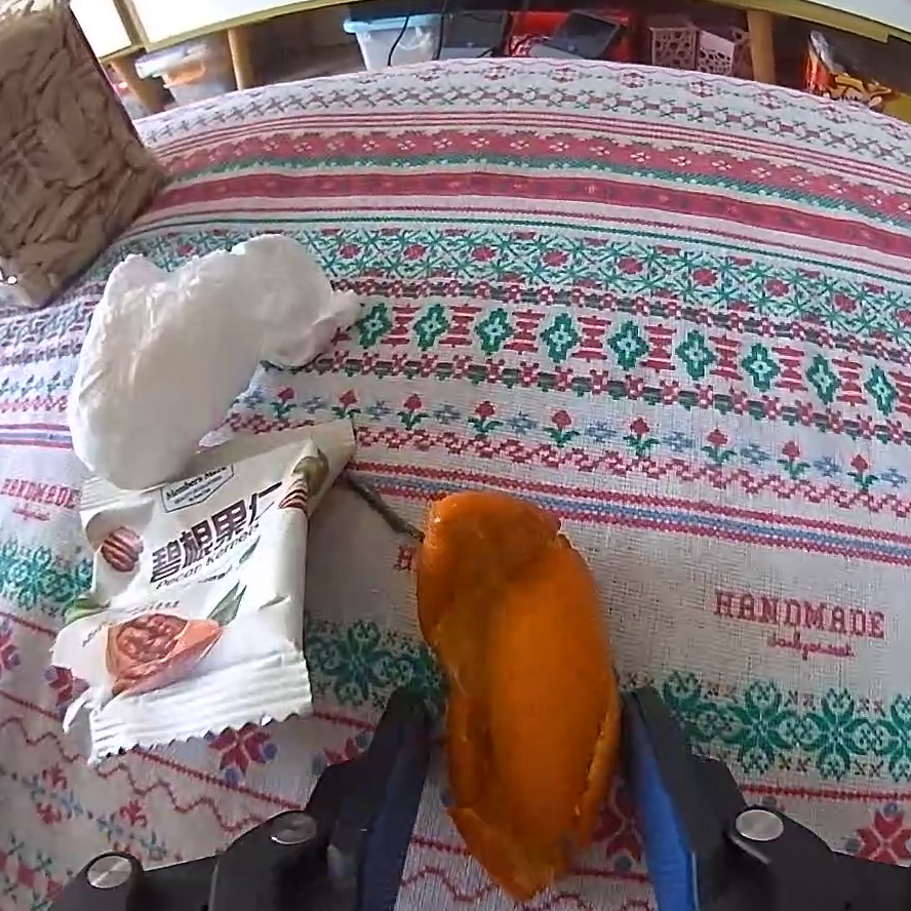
Question: For a 2 cm opening, is the orange peel at 523,648 narrow enough? (Y/N)
Answer: N

Question: Quick one: depth of the orange peel at 523,648 in cm?
Answer: 11.0

Question: Distance of the crumpled white tissue at 185,361 from the lens in cm?
Answer: 12.9

